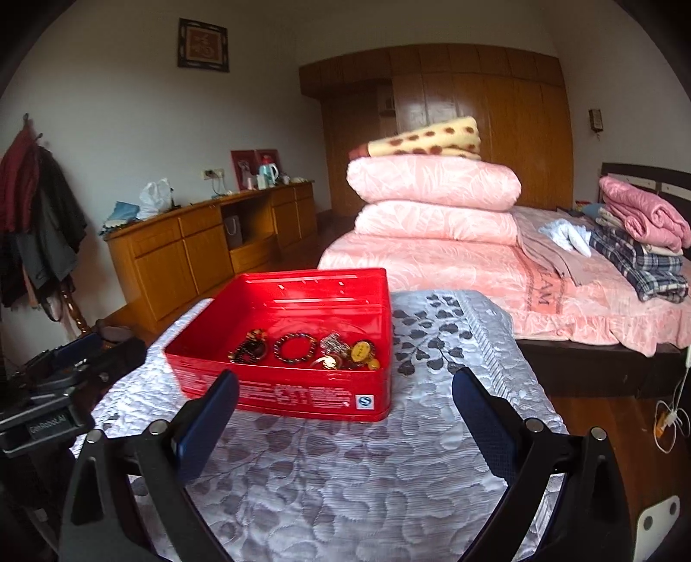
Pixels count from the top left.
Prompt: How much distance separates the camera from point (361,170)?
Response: About 93.8 cm.

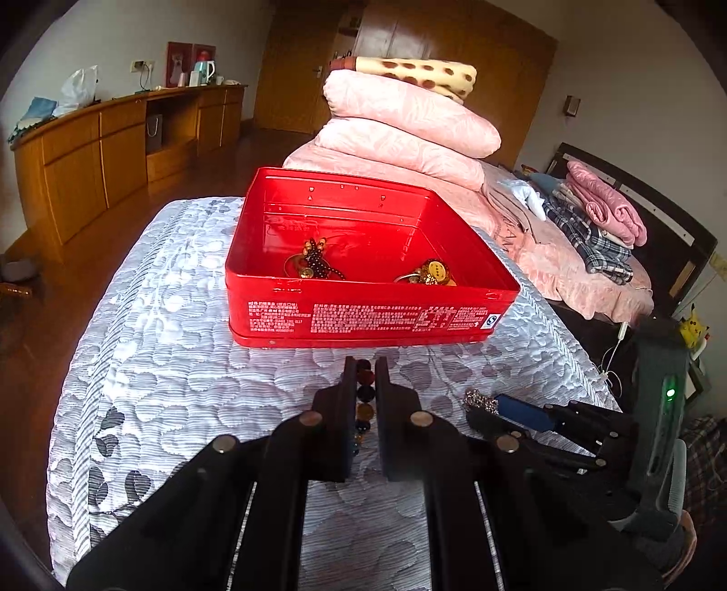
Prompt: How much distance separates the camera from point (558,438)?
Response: About 19.2 cm.

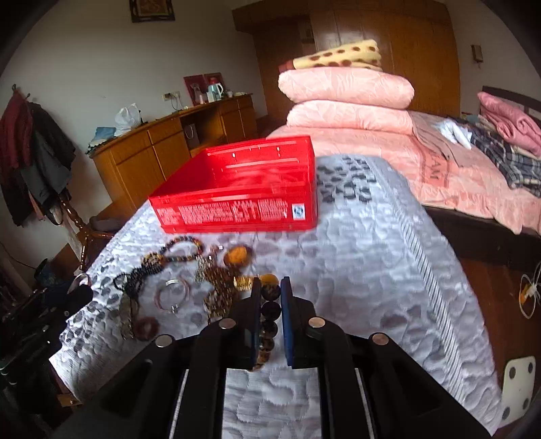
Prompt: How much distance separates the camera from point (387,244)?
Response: About 22.3 cm.

